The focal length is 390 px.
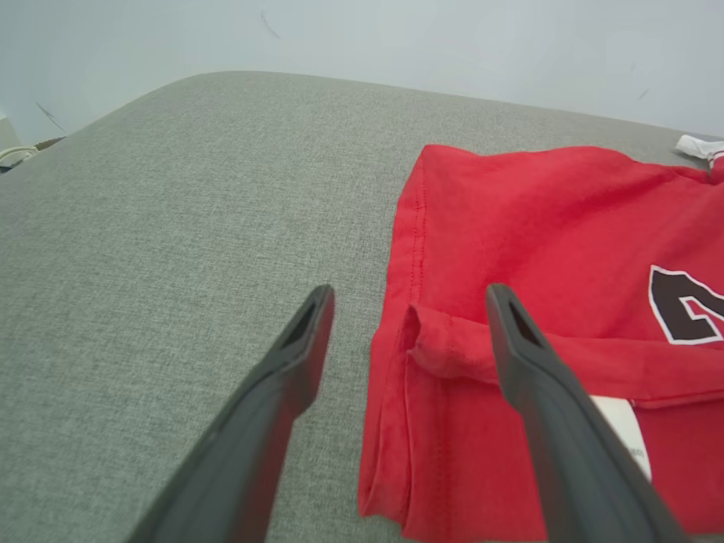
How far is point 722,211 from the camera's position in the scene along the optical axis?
20.7 cm

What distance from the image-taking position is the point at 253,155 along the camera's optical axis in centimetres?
26.1

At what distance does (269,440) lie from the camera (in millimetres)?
70

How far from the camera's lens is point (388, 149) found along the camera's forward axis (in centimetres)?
26.6

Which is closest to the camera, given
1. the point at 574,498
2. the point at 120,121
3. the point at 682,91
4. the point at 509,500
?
the point at 574,498

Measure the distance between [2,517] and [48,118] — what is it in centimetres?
80.6

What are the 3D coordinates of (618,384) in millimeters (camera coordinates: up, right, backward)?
(-42, 93, -131)

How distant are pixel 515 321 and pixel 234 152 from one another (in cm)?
23.3

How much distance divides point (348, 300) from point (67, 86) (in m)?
0.76

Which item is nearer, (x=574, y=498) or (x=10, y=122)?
(x=574, y=498)

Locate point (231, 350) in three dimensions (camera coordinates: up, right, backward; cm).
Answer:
(-3.3, -5.4, -16.6)

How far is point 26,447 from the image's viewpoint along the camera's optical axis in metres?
0.15

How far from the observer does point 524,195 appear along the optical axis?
0.640ft

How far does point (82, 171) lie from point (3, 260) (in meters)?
0.08

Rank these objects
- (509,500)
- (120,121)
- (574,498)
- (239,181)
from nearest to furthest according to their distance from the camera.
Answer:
1. (574,498)
2. (509,500)
3. (239,181)
4. (120,121)

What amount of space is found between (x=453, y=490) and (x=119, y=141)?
0.32 m

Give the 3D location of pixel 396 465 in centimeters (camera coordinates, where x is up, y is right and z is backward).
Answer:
(-6.4, 1.1, -12.7)

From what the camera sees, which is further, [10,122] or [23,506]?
[10,122]

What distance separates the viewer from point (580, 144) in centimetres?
28.6

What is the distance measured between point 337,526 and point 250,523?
0.269 ft

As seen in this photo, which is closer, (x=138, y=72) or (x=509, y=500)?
(x=509, y=500)

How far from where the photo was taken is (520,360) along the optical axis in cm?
7.6

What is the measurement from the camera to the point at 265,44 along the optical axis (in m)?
0.56
